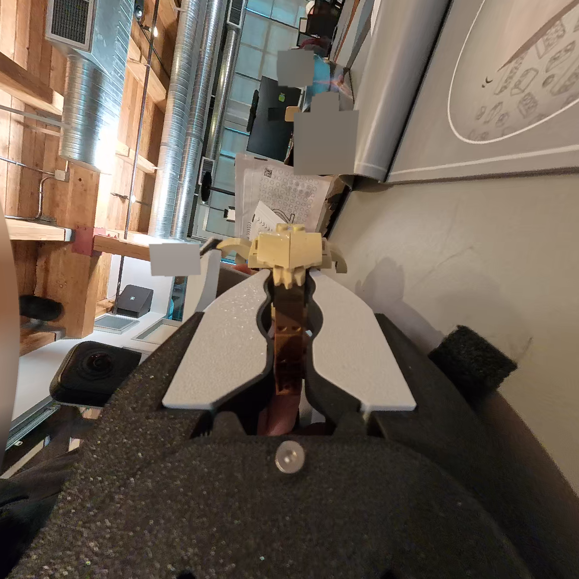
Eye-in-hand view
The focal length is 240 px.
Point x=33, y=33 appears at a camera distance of two thousand two hundred seventy millimetres.
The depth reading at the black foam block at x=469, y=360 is eighty-eight millimetres.
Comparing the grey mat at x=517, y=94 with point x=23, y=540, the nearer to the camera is the grey mat at x=517, y=94.
